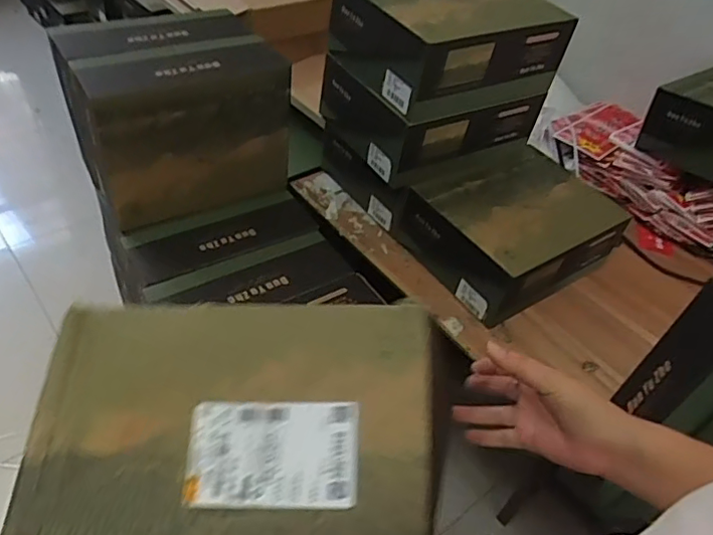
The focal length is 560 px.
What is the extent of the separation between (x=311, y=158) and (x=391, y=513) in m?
1.135

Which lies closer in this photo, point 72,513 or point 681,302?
point 72,513

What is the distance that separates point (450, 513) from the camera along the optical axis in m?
1.465

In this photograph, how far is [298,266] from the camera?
959 mm

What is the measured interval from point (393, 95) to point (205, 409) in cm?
61.6

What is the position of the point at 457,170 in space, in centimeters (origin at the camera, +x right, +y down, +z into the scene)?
(18.2, -17.6, 102.7)

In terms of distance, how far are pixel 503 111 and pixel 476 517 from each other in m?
1.032

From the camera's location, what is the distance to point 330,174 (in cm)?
119.4

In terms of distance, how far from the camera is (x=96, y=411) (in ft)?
1.488

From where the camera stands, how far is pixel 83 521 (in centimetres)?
42.1

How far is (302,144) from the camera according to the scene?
141.0 cm

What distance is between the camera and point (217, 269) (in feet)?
3.086

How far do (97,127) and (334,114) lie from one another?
412 mm

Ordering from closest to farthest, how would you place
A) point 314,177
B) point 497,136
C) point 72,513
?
point 72,513, point 497,136, point 314,177

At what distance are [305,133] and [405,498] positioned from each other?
1.146m

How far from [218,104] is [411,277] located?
44.1 cm

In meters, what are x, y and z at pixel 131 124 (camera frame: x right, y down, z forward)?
(-0.346, -0.220, 0.859)

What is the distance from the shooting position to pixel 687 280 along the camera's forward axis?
1.108 meters

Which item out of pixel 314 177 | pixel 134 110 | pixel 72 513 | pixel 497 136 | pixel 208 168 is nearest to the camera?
pixel 72 513

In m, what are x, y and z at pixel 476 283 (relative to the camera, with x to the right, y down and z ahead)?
(0.199, 0.026, 0.944)

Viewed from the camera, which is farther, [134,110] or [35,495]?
[134,110]

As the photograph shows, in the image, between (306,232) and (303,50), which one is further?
(303,50)

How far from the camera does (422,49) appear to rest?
81.1cm
